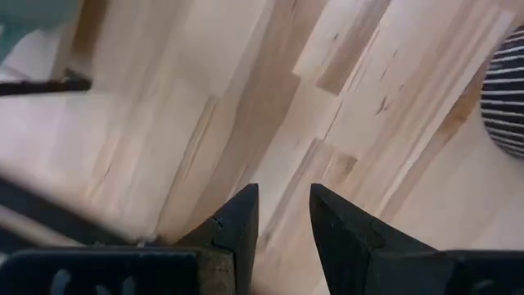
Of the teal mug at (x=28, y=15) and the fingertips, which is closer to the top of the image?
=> the teal mug at (x=28, y=15)
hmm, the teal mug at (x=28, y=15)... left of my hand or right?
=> left
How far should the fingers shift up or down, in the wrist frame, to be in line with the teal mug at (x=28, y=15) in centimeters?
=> 7.8 centimeters up
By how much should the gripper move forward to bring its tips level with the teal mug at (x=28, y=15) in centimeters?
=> 8.4 centimeters
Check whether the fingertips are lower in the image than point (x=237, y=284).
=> no
